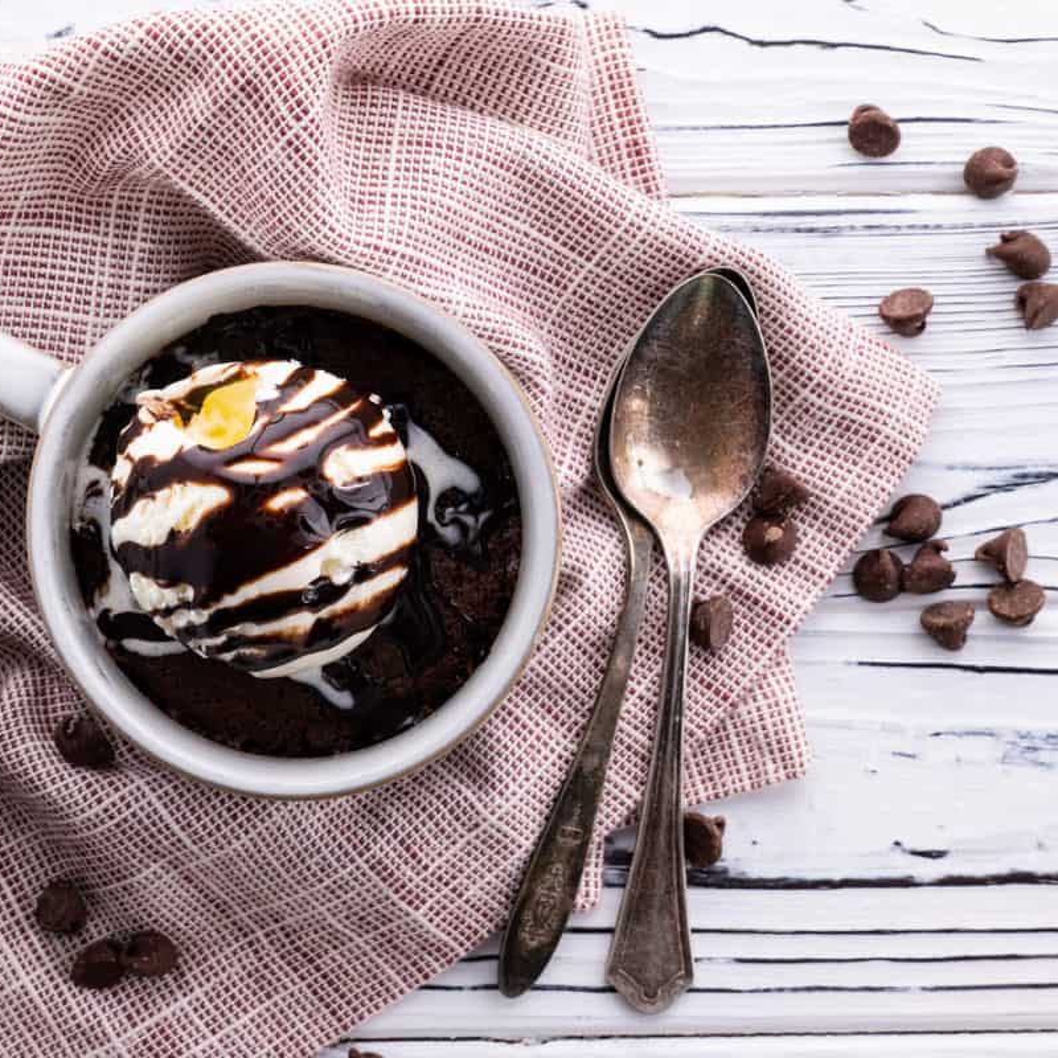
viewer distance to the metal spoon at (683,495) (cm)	45.6
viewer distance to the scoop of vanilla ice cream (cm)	38.6
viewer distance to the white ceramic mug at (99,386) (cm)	40.4
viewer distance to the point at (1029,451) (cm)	48.3
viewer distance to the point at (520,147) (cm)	44.9
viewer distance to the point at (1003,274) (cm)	48.2
